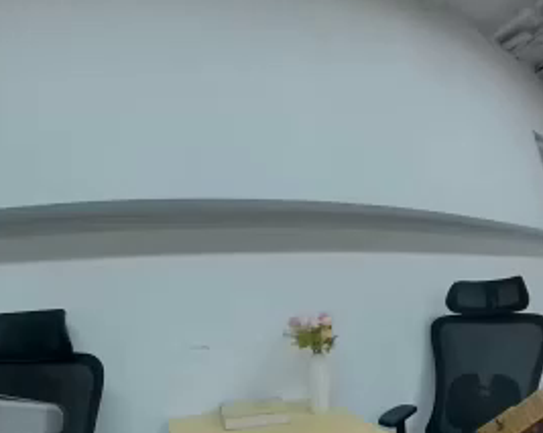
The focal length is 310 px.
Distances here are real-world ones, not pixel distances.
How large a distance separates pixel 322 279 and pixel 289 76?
85.0 cm

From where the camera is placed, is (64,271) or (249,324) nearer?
(64,271)

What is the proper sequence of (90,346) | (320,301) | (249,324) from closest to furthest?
(90,346)
(249,324)
(320,301)

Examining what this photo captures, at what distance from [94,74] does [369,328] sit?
150.4 cm

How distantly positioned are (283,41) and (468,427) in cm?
186.1

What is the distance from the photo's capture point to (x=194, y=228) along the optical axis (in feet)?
3.731

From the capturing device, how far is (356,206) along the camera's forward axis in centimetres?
127.5

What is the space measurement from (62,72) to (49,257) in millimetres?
695

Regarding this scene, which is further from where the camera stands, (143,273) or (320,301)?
(320,301)

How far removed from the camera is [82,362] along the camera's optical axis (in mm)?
756

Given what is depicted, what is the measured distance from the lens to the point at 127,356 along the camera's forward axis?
35.75 inches

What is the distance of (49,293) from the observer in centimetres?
87.1

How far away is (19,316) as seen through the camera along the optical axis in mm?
760

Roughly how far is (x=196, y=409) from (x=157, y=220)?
0.725 metres

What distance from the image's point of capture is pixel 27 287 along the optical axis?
2.775 feet

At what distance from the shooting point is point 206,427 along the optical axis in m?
0.823

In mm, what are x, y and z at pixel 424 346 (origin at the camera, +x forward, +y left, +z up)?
(1406, -780, -595)

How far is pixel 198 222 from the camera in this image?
1151mm

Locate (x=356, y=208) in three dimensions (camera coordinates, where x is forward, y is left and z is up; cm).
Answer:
(130.6, -34.9, 3.9)

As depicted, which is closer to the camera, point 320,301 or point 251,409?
point 251,409

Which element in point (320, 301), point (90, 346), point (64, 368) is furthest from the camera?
point (320, 301)

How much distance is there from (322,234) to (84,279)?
0.966 meters

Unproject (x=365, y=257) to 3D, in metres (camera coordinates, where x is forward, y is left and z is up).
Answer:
(1.396, -0.422, -0.170)
